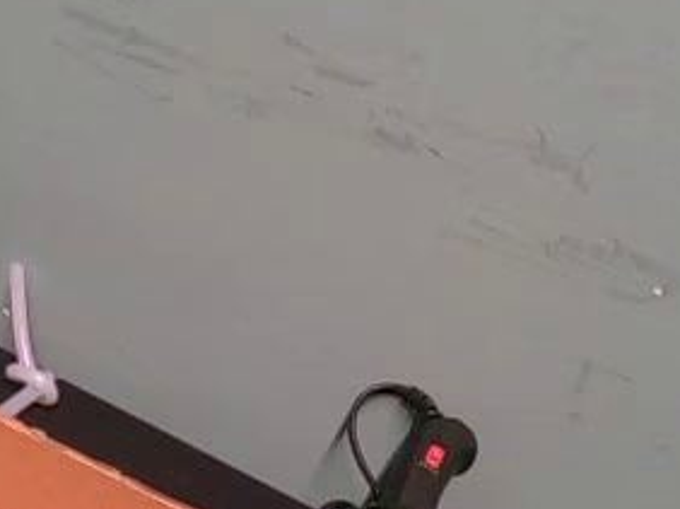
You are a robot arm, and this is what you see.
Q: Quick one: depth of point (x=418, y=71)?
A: Roughly 0.382 m.
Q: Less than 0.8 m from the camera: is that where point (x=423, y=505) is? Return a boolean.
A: True
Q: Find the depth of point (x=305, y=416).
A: About 0.427 m from the camera.
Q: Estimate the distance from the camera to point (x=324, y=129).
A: I'd estimate 0.396 m.
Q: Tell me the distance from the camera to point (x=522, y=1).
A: That's 0.368 m.
